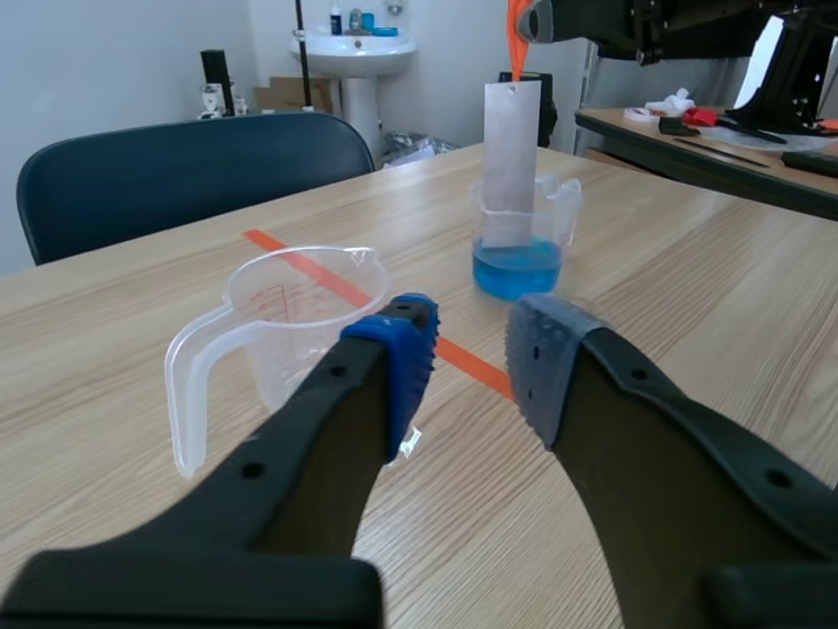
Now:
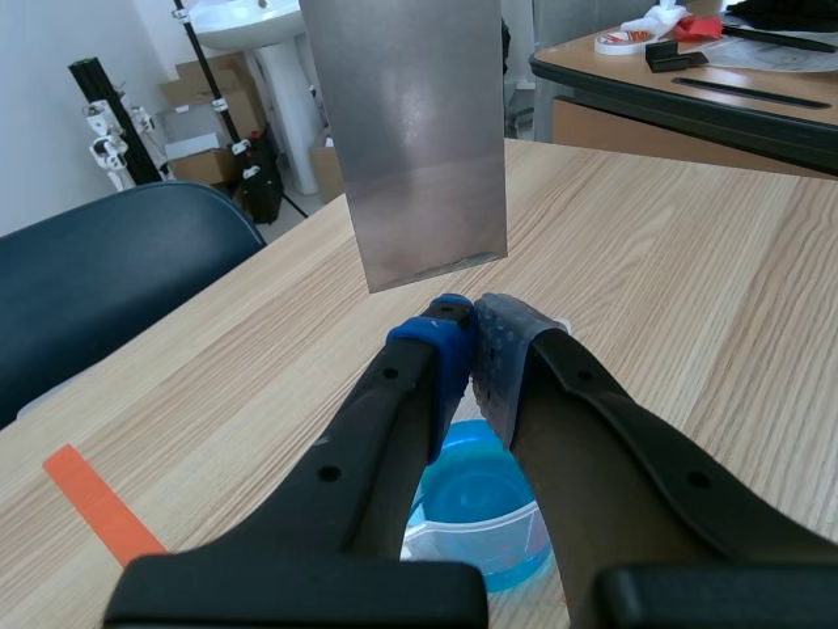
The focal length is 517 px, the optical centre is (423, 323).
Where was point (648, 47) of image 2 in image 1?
[662, 119]
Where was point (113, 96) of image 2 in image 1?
[226, 83]
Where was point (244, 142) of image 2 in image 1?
hidden
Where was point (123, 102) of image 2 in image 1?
[231, 90]
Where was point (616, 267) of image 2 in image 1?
[609, 214]
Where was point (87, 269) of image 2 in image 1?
[260, 152]
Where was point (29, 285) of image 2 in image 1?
[225, 150]
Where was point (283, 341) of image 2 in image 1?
[393, 210]
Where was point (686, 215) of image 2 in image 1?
[661, 201]
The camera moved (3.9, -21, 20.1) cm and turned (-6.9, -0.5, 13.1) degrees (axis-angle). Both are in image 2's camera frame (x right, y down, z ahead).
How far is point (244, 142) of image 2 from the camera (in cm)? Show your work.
Match in image 1: hidden, so can't triangulate
Depth by eye ≈ 190.6 cm
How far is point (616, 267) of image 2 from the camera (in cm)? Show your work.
Match in image 1: (609, 214)
Lens distortion: small
With the camera's turn undone = (609, 214) rotated by (6.9, 0.5, -13.1) degrees = (583, 105)
Parallax in y = 105 - 267 = -162 px
Pixels from centre = 105 - 323 = -218 px
Depth = (focal length × move down - pixels from centre × move ahead) / parallax = (517 × (-21) - (-218) × 20.1) / (-162) = (-10857 - (-4381.8)) / (-162) = -6475.2 / (-162) = 40.0 cm
